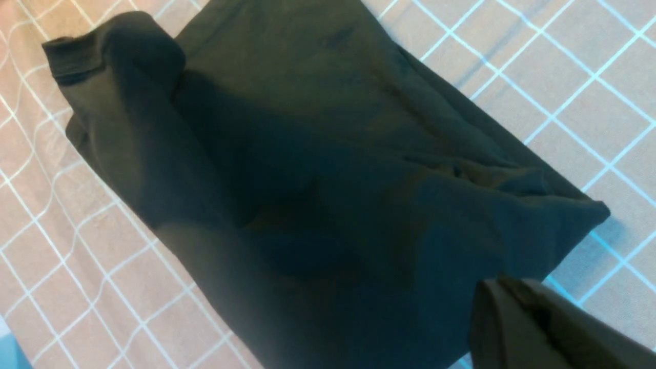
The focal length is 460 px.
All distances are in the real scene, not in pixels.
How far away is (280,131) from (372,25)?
0.350 feet

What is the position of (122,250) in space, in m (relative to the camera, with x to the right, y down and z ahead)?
(-0.172, 0.046, 0.374)

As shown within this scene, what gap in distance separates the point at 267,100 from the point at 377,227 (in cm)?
13.0

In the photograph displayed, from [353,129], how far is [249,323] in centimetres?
15.3

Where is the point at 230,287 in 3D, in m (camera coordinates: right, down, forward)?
(-0.074, 0.065, 0.322)

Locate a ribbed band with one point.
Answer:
(72, 59)

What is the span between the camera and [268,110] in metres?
0.34

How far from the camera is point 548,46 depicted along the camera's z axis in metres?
0.33

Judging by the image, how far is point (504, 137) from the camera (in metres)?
0.31

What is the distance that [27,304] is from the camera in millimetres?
392

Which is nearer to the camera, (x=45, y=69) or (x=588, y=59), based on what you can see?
(x=588, y=59)

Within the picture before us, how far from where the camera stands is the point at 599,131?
1.007ft

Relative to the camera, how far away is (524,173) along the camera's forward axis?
0.965 feet

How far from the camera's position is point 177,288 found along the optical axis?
35.8 cm

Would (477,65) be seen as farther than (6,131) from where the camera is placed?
No

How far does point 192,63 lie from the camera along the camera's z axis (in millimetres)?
385

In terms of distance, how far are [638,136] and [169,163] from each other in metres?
0.31
